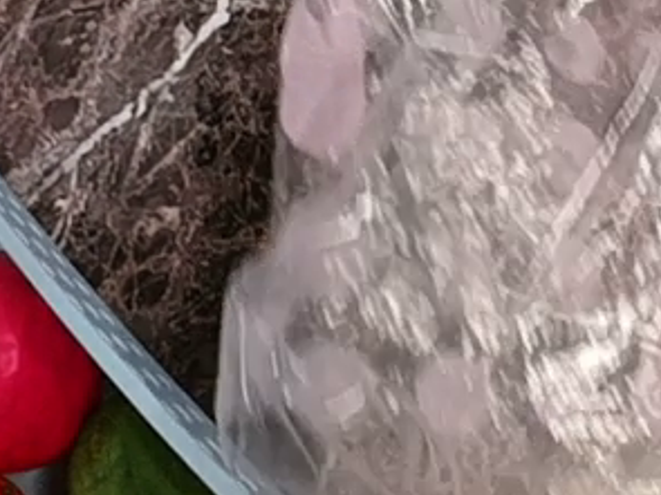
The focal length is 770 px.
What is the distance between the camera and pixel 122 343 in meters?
0.23

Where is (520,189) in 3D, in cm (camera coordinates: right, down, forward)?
(6.7, -2.0, 26.3)

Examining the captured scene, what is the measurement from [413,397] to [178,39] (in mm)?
169

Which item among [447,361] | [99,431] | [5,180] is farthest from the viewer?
[5,180]

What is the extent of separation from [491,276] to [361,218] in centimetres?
4.9

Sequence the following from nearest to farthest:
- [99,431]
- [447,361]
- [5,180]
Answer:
1. [99,431]
2. [447,361]
3. [5,180]

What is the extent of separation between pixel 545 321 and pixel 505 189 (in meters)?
0.05

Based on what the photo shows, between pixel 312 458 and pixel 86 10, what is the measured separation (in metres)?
0.21

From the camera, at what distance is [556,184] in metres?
0.26

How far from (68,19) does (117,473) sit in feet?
0.65

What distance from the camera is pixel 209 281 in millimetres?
280

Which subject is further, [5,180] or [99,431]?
[5,180]

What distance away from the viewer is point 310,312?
10.41 inches

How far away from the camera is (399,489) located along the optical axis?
256 mm

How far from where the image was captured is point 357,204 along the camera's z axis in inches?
10.49

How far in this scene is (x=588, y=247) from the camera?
262 millimetres

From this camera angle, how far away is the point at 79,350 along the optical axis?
0.23 m

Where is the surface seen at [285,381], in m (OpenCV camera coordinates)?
(-0.015, 0.046, 0.261)

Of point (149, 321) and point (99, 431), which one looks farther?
point (149, 321)

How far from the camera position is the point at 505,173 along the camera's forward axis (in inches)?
10.37

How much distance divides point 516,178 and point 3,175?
0.670 feet

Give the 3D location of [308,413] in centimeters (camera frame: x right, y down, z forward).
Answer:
(-0.8, 5.7, 26.0)
